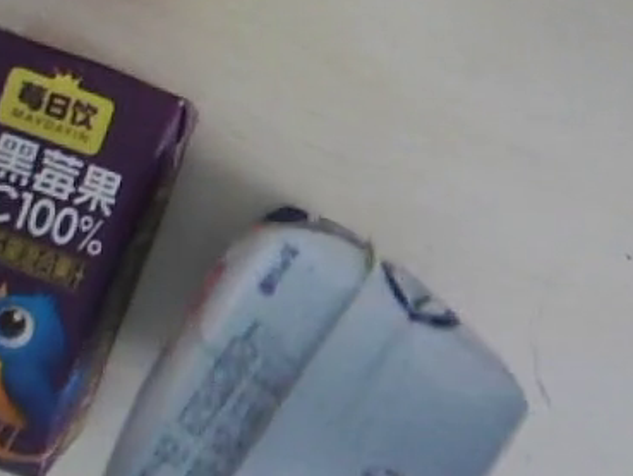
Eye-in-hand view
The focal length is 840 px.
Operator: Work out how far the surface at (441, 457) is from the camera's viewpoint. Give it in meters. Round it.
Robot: It's 0.11 m away.
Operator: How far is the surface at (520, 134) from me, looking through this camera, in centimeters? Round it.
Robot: About 22 cm from the camera.
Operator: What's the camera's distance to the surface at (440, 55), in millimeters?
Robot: It's 215 mm away.
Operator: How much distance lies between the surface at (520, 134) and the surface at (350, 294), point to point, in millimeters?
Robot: Close to 117 mm.
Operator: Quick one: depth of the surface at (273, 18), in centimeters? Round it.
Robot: Its depth is about 21 cm.
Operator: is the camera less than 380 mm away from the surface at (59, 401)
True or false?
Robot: true
